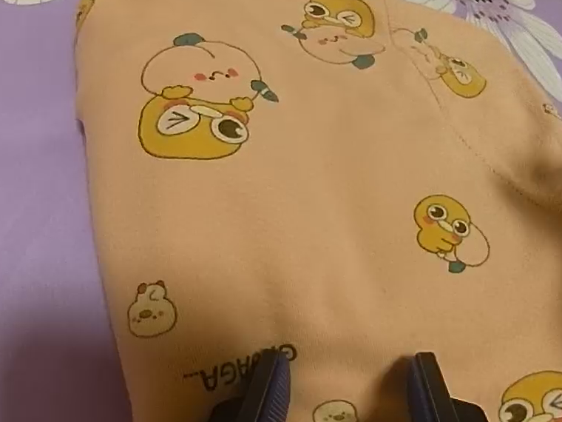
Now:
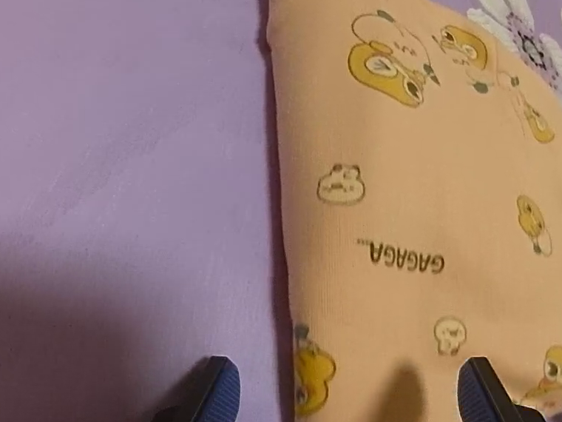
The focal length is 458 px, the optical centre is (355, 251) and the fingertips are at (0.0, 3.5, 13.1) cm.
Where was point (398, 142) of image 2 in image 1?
[204, 221]
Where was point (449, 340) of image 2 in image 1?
out of view
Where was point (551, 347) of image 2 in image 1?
[511, 385]
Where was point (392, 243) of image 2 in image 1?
[227, 358]
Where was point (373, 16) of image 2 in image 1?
[170, 50]
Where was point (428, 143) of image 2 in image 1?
[260, 197]
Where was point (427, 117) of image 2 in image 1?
[252, 159]
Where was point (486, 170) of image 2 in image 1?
[368, 189]
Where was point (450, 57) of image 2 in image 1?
[314, 40]
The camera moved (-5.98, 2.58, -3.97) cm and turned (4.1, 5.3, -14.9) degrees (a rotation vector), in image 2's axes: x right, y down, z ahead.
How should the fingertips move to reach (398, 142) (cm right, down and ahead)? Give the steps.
In image 1: (204, 221)
Lens distortion: small
With the camera's turn undone = (204, 221) rotated by (-4.1, -5.3, 14.9) degrees = (166, 209)
Disparity in x = 166 - 398 = -232 px
Pixels from centre = 166 - 355 = -189 px
Depth = (focal length × move right - pixels from centre × move ahead) / disparity = (458 × (-5.98) - (-189) × (-3.97)) / (-232) = (-2738.84 - 750.33) / (-232) = -3489.17 / (-232) = 15.0 cm
Right of the camera ≈ 1.5 cm
Down from the camera ≈ -3.7 cm
Offset = (right, down, depth) - fingertips = (1.5, -3.7, 15.0) - (0.0, 3.5, 13.1) = (1.5, -7.2, 1.9) cm
If I closed now, would that point be between the fingertips? no
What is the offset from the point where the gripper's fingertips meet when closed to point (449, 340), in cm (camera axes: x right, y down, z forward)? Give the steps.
In image 1: out of view, so can't triangulate
Depth ≈ 14.9 cm
Right of the camera ≈ 3.2 cm
Down from the camera ≈ 3.0 cm
Offset = (right, down, depth) - fingertips = (3.2, 3.0, 14.9) - (0.0, 3.5, 13.1) = (3.2, -0.5, 1.8) cm
If I closed now, would that point be between the fingertips? no
